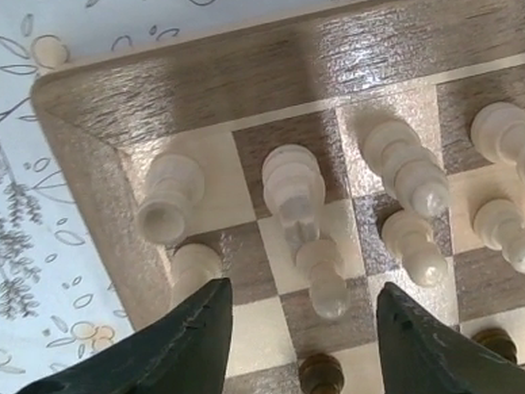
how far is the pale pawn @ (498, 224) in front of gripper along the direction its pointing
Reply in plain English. It's 2.6 centimeters.
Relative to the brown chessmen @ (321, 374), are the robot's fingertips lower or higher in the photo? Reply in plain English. In the photo, the robot's fingertips appear higher than the brown chessmen @ (321, 374).
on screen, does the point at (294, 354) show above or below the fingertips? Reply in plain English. In the photo, the point at (294, 354) is below the fingertips.
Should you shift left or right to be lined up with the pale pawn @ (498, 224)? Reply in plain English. Right.
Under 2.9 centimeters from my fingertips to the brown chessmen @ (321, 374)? no
